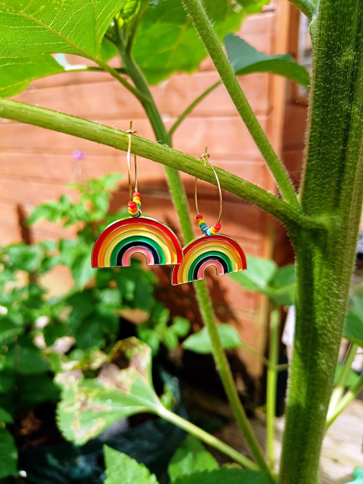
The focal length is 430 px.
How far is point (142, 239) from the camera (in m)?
0.15
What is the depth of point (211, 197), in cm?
40.0
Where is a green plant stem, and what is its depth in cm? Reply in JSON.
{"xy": [200, 286], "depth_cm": 21.2}
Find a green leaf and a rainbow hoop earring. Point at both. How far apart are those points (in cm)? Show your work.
Green leaf: at (107, 393), depth ~ 28.9 cm
Rainbow hoop earring: at (136, 234), depth ~ 14.7 cm
Offset across the image ~ 11.0 cm
Depth offset = 28.9 - 14.7 = 14.2 cm
Total distance = sqrt(offset across the image**2 + depth offset**2) = sqrt(11.0**2 + 14.2**2) = 18.0 cm
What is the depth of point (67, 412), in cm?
29.2
